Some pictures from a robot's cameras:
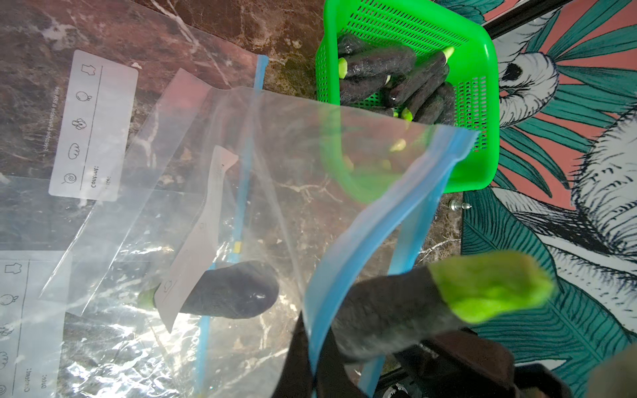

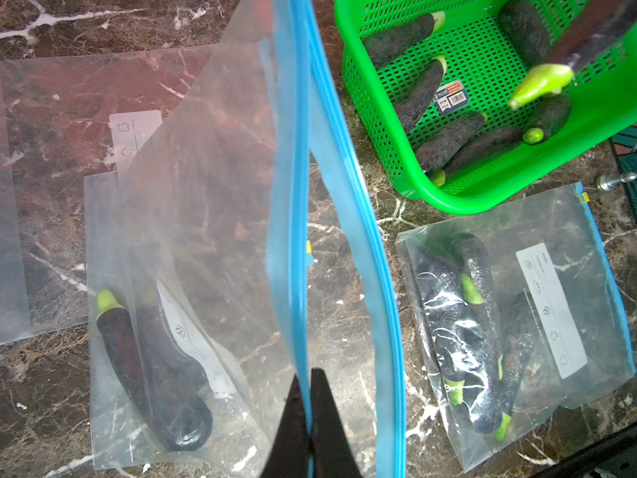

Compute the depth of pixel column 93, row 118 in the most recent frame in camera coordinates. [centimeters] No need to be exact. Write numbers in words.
twenty-eight centimetres
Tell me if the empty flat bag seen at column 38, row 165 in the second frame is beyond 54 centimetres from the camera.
no
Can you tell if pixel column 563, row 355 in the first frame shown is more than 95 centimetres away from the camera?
no
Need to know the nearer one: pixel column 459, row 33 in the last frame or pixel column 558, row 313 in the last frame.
pixel column 558, row 313 in the last frame
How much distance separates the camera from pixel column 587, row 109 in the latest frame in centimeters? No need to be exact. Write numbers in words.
thirty-six centimetres
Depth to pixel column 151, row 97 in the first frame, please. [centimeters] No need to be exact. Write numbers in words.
twenty-five centimetres
